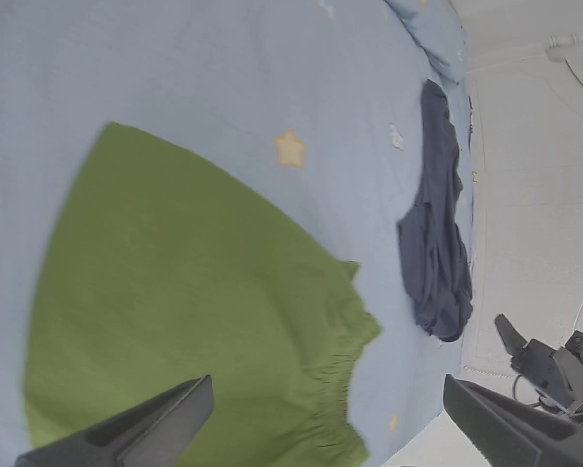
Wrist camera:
| far object pixel x=218, y=375 vs pixel x=113, y=151 | pixel x=218, y=375 |
| far object pixel x=556, y=236 vs pixel x=267, y=274 | pixel x=556, y=236 |
| far object pixel x=380, y=311 vs pixel x=434, y=205 | pixel x=434, y=205 |
| distance camera to pixel x=373, y=370 | 30.6 cm |
| distance from pixel x=556, y=236 to pixel x=267, y=274 | 85.0 cm |
| distance from pixel x=434, y=205 to pixel x=373, y=370 | 32.1 cm |
